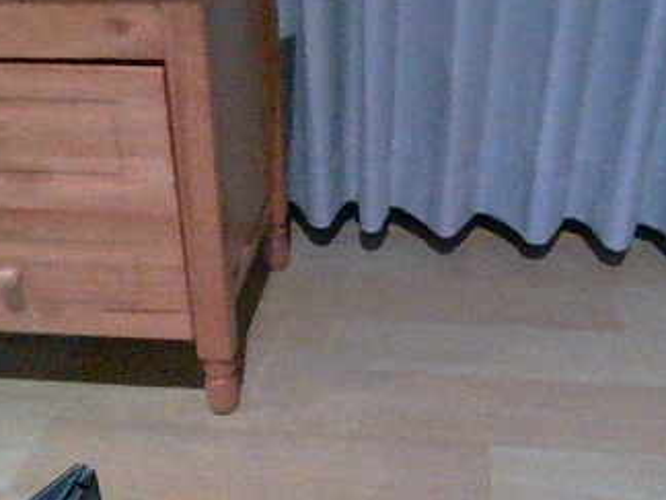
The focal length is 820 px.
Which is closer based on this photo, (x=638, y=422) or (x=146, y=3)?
(x=146, y=3)

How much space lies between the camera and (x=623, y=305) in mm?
1176

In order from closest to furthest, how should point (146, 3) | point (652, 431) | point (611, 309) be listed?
point (146, 3) → point (652, 431) → point (611, 309)

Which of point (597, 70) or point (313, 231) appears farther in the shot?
point (313, 231)

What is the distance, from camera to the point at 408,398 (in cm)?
99.8

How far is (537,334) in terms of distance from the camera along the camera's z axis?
1.117 metres

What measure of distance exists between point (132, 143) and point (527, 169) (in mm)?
524

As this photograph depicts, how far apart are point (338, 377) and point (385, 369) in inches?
2.47

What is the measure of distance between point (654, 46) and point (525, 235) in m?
0.289

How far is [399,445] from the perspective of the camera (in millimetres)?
916

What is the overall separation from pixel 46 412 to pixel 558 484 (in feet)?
1.965

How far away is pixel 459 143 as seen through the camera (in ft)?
3.411

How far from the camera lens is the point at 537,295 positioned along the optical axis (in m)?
1.215

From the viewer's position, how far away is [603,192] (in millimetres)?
1056

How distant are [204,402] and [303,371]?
137mm

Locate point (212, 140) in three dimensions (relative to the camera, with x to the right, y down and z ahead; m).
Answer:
(-0.109, -0.098, 0.763)

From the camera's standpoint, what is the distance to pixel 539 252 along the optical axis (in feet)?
4.408

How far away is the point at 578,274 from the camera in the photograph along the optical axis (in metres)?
1.262

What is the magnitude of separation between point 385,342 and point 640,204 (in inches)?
15.23

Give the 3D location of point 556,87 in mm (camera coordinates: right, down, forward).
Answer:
(267, -193, 984)

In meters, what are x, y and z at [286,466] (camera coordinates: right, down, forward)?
(-0.051, 0.239, 0.891)

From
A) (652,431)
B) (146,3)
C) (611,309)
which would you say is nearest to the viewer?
(146,3)

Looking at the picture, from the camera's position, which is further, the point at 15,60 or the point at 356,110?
the point at 356,110
